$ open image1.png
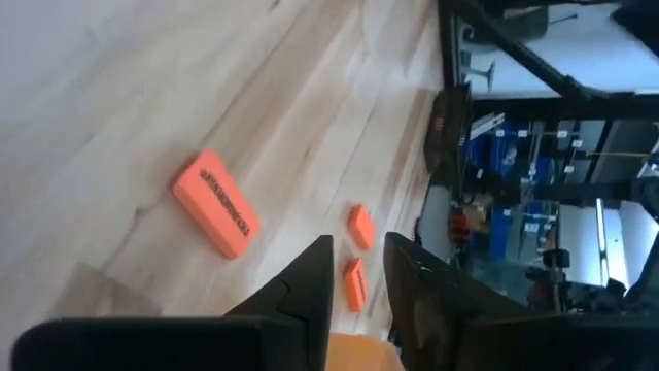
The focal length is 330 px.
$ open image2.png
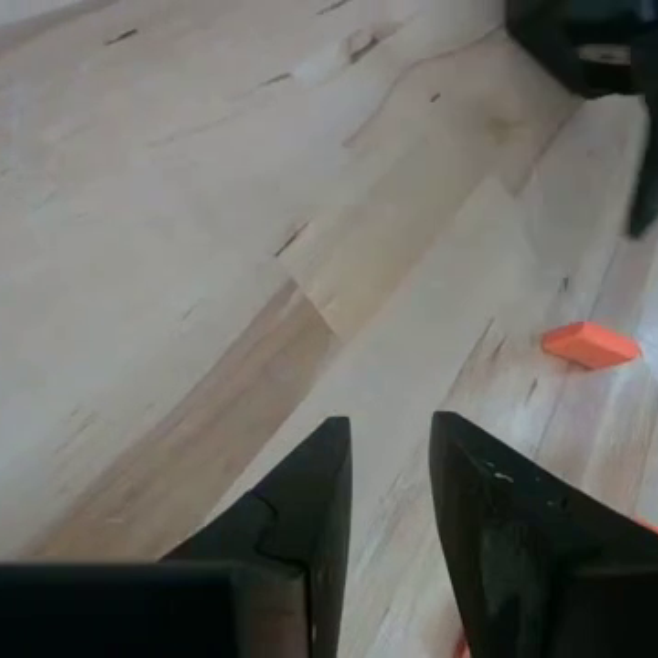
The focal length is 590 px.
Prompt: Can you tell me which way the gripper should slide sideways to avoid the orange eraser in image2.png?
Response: left

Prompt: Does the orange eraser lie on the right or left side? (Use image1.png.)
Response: left

